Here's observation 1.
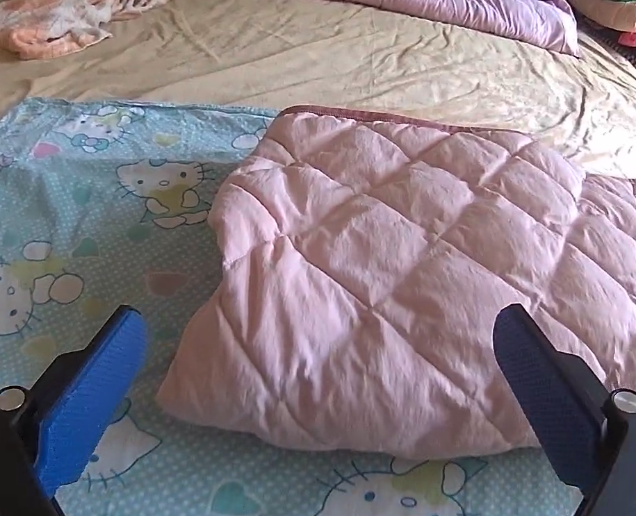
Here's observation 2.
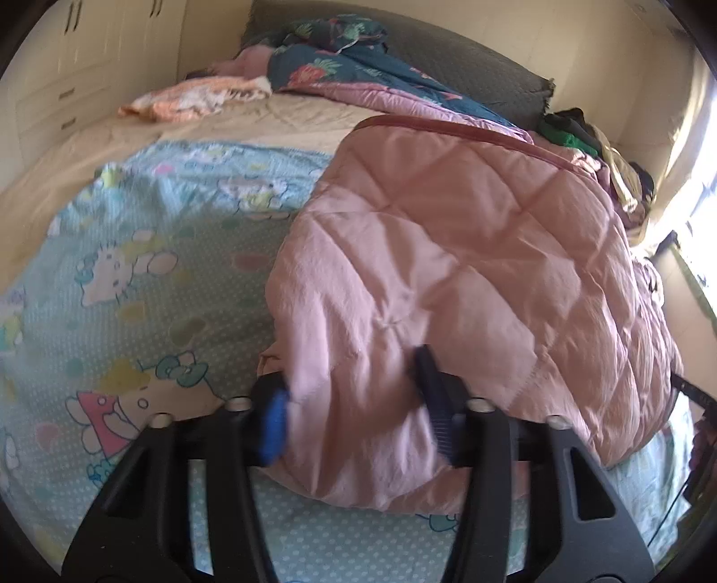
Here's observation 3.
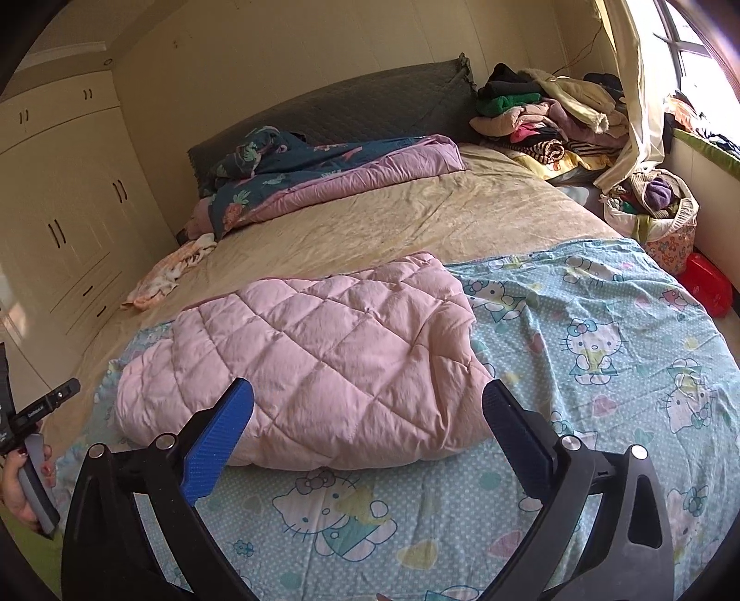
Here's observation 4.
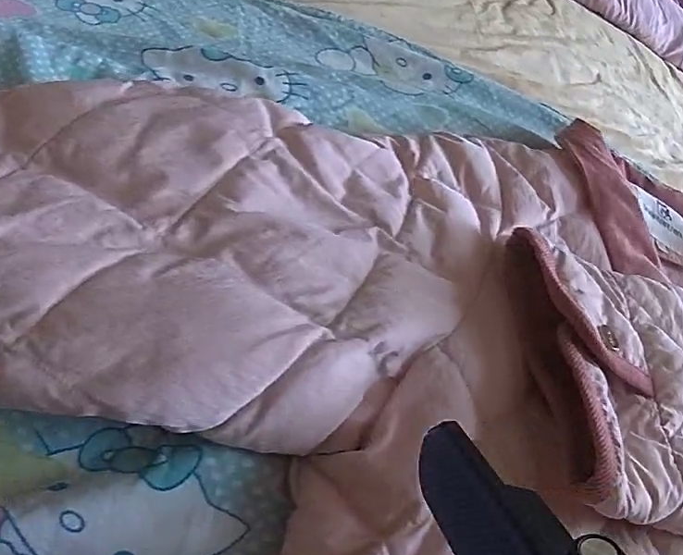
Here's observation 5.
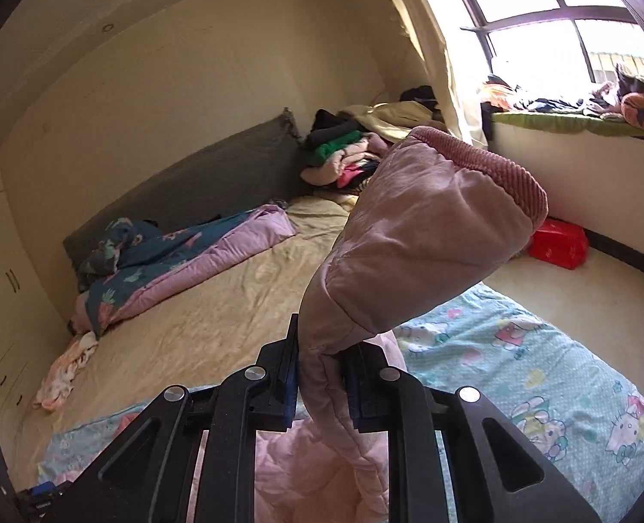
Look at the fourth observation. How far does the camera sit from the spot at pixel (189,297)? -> approx. 20.0 cm
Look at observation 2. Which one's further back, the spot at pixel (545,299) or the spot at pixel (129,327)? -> the spot at pixel (129,327)
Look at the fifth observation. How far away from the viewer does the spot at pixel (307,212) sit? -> approx. 136.0 cm
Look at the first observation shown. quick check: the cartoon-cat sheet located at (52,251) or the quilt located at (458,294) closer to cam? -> the quilt
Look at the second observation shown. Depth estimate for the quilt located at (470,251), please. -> approx. 15.4 cm
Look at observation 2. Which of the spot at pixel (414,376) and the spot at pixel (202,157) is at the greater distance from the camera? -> the spot at pixel (202,157)
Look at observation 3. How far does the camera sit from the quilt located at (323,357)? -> approx. 27.4 cm
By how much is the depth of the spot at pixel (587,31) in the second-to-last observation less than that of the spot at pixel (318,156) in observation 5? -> 62.5 cm
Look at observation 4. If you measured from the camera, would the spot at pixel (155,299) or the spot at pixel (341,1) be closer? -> the spot at pixel (155,299)
